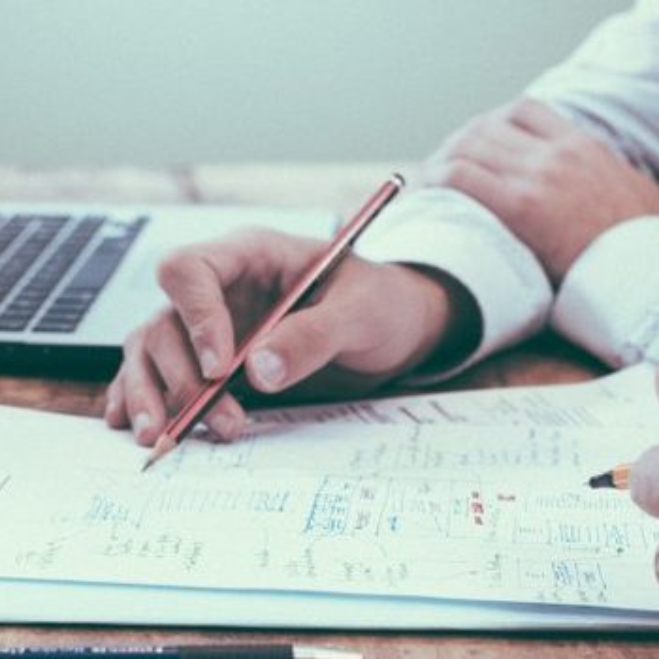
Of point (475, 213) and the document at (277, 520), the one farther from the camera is point (475, 213).
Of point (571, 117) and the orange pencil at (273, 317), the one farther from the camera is point (571, 117).
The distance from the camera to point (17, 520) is 62.0 cm.
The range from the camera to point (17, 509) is 62.7 cm.
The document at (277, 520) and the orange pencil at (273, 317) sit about 10.5 cm from each other.
